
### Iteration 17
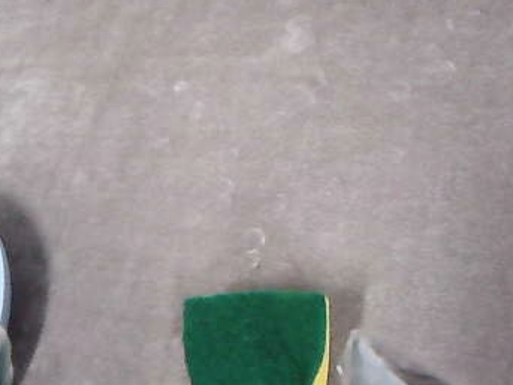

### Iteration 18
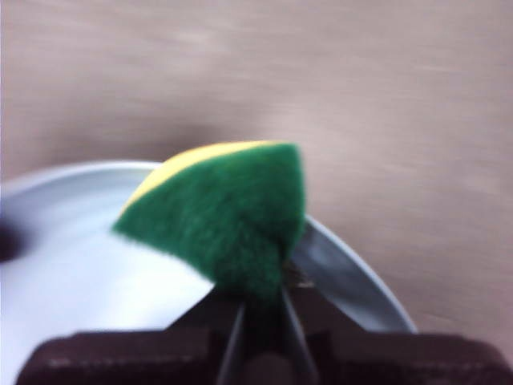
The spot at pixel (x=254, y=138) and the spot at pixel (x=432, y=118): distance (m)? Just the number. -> 0.180
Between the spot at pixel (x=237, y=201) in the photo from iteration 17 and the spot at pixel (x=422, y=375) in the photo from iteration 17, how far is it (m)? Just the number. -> 0.259
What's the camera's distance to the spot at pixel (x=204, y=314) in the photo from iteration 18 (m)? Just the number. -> 0.086
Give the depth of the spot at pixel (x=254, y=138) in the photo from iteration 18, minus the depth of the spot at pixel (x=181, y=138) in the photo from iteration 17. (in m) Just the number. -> -0.061
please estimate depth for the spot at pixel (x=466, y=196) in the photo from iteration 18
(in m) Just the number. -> 0.327
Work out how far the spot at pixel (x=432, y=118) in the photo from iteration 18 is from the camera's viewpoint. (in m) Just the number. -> 0.363
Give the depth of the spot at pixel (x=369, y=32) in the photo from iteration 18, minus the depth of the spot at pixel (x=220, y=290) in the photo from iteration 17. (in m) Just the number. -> 0.062
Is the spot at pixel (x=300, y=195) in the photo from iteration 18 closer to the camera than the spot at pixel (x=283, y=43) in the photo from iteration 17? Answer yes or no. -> yes
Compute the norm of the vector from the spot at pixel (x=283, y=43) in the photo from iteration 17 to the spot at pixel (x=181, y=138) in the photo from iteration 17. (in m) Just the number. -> 0.083
